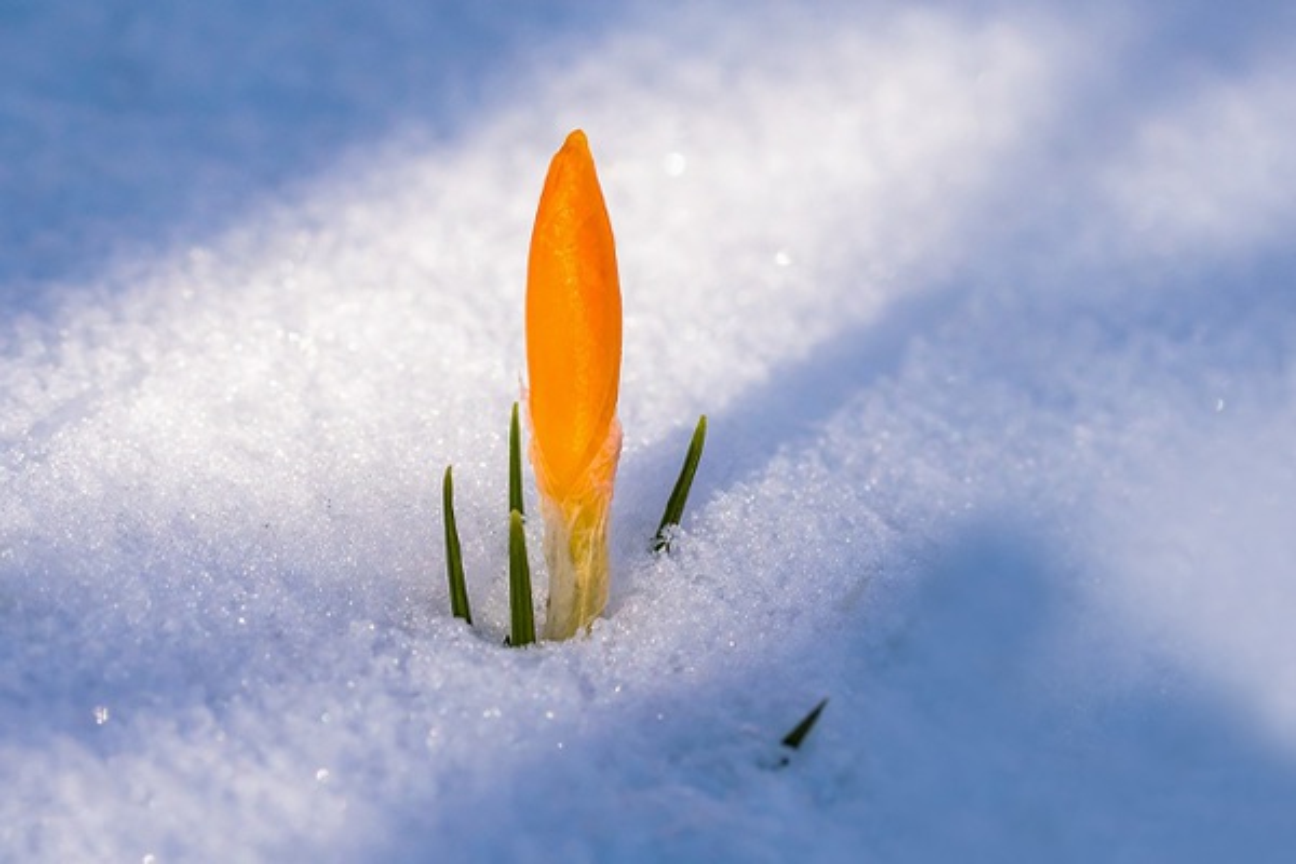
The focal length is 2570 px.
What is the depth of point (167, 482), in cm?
33.4
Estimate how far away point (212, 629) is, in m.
0.310
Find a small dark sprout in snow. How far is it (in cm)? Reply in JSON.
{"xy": [681, 491], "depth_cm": 32.8}
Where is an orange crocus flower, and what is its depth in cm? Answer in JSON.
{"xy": [575, 385], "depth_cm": 29.6}
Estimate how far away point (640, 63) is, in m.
0.390
